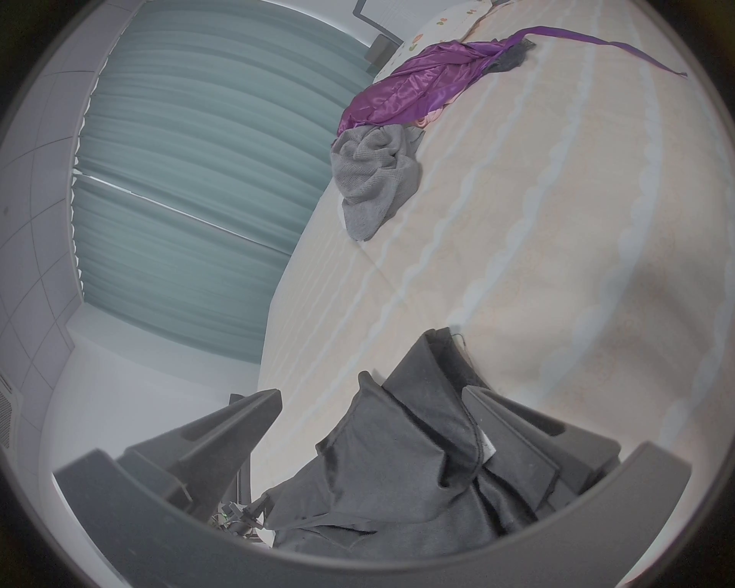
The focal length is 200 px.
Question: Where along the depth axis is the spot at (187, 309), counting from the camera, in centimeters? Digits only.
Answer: 150.9

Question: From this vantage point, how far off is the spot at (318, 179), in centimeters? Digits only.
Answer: 123.5

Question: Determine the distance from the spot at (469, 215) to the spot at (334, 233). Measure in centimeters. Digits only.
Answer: 40.9

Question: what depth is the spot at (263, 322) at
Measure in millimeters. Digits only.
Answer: 1861

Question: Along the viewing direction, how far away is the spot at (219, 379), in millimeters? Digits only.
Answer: 1826

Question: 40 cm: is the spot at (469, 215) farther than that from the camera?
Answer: no

